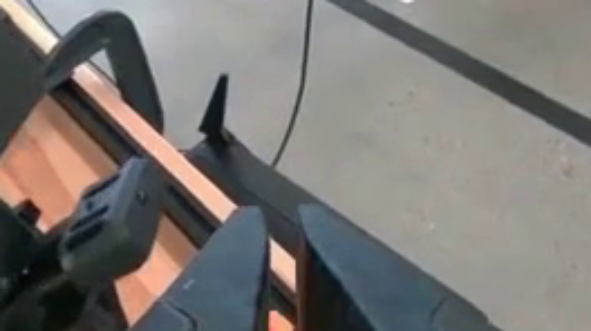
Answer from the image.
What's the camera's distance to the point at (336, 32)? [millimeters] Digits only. 2013
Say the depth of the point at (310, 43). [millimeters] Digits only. 1994
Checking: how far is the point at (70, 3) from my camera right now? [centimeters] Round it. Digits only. 225
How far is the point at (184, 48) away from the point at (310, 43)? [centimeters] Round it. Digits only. 36
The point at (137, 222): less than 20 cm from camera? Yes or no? no
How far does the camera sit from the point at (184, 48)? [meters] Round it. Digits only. 2.03
